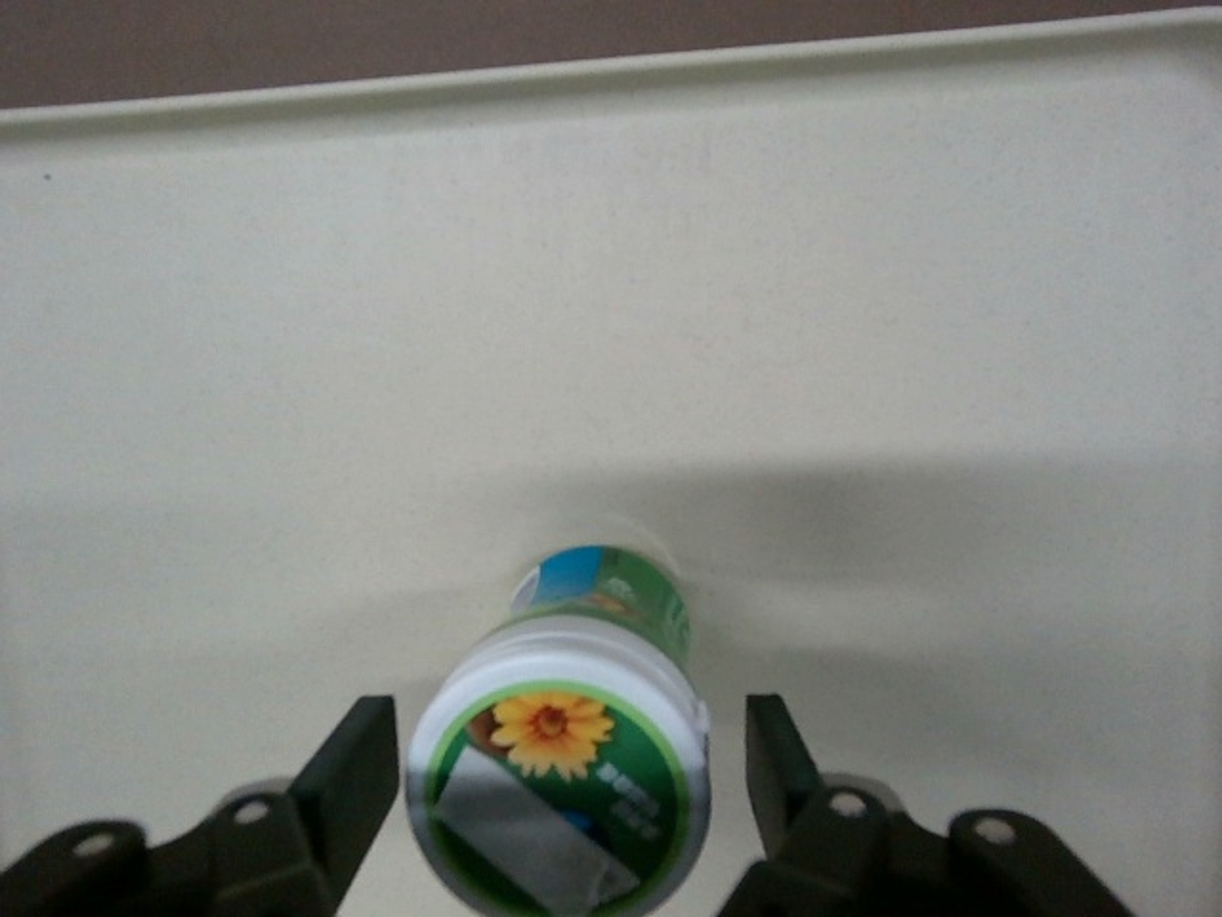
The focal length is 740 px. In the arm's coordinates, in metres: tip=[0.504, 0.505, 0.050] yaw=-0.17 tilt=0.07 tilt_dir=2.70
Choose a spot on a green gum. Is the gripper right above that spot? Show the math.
Green gum: pixel (566, 763)
Spot straight below the gripper: (573, 712)
Error right in the picture ≈ 0.002 m
Error up in the picture ≈ 0.006 m (as if seen from straight overhead; perspective puts the point's pixel below the landing spot)
Picture right, in the arm's axes = (cos(yaw), sin(yaw)) = (cos(-0.17), sin(-0.17)) = (0.986, -0.169)
Picture up, in the arm's axes = (-sin(yaw), cos(yaw)) = (0.169, 0.986)
Move = error right * picture right + error up * picture up = 0.002 * (0.986, -0.169) + 0.006 * (0.169, 0.986) = (0.003, 0.006) m
Goal = tip + move = (0.504, 0.505) + (0.003, 0.006) = (0.507, 0.511) m
Distance to move = sqrt(0.003^2 + 0.006^2) = 0.007 m
Lined up (within 0.02 m)? 0.007 < 0.02, so yes
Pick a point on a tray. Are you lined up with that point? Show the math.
Tray: pixel (287, 346)
Spot straight below the gripper: (573, 712)
Error right in the picture ≈ -0.087 m
Error up in the picture ≈ 0.081 m
Picture right, in the arm's axes = (cos(yaw), sin(yaw)) = (cos(-0.17), sin(-0.17)) = (0.986, -0.169)
Picture up, in the arm's axes = (-sin(yaw), cos(yaw)) = (0.169, 0.986)
Move = error right * picture right + error up * picture up = -0.087 * (0.986, -0.169) + 0.081 * (0.169, 0.986) = (-0.072, 0.095) m
Goal = tip + move = (0.504, 0.505) + (-0.072, 0.095) = (0.432, 0.600) m
Distance to move = sqrt((-0.072)^2 + 0.095^2) = 0.119 m
Lined up (within 0.02 m)? 0.119 >= 0.02, so no
